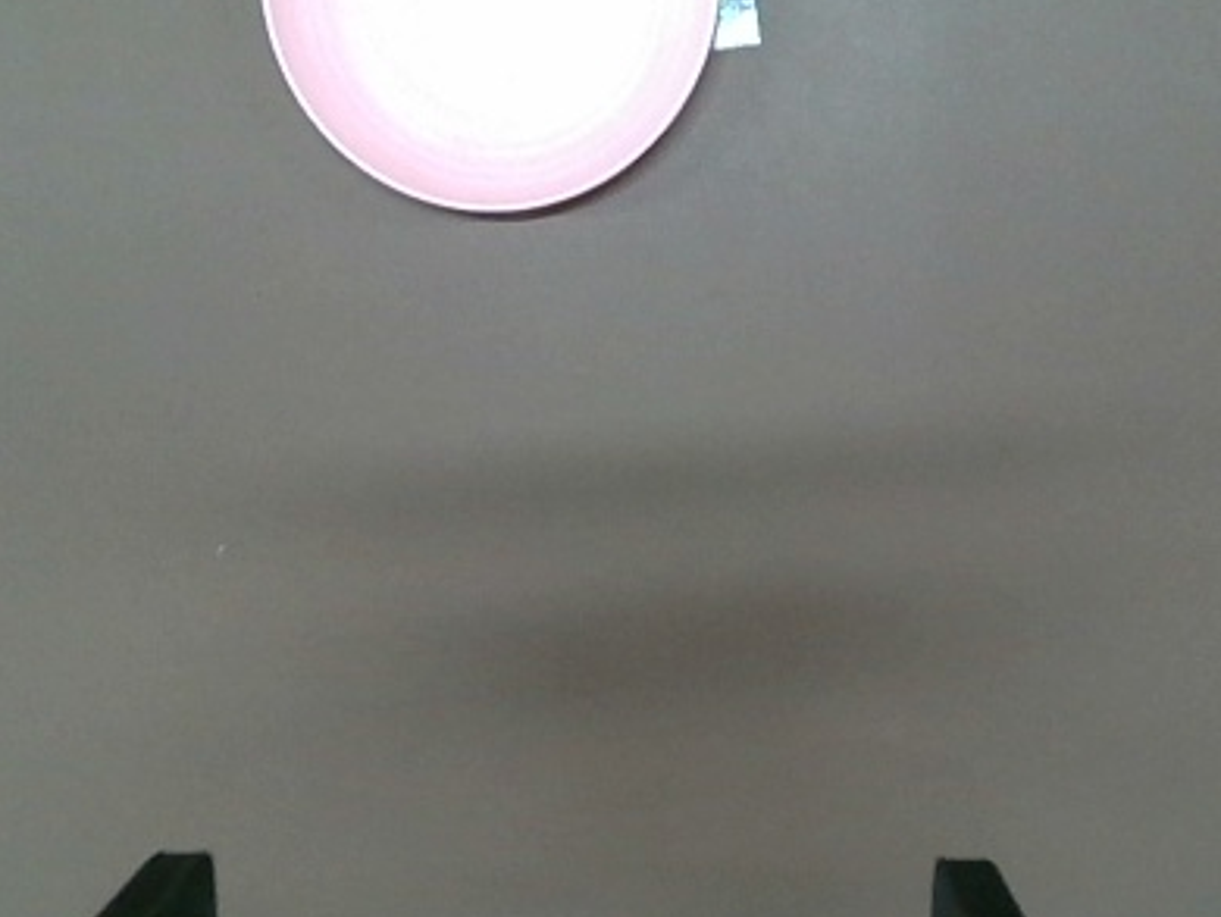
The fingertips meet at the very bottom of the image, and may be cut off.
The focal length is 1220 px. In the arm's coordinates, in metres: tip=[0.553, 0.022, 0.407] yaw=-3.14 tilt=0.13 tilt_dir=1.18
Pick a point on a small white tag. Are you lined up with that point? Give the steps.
Small white tag: at (737, 7)
Going straight down, the gripper lands at: (675, 377)
Error right in the picture ≈ 0.030 m
Error up in the picture ≈ 0.165 m
Picture right, in the arm's axes = (cos(yaw), sin(yaw)) = (cos(-3.14), sin(-3.14)) = (-1.000, -0.002)
Picture up, in the arm's axes = (-sin(yaw), cos(yaw)) = (0.002, -1.000)
Move = error right × picture right + error up × picture up = 0.030 × (-1.000, -0.002) + 0.165 × (0.002, -1.000) = (-0.030, -0.165) m
Target = tip + move = (0.553, 0.022) + (-0.030, -0.165) = (0.523, -0.143) m
Distance to move = √((-0.030)² + (-0.165)²) = 0.168 m
Lined up (within 0.02 m)? 0.168 ≥ 0.02, so no
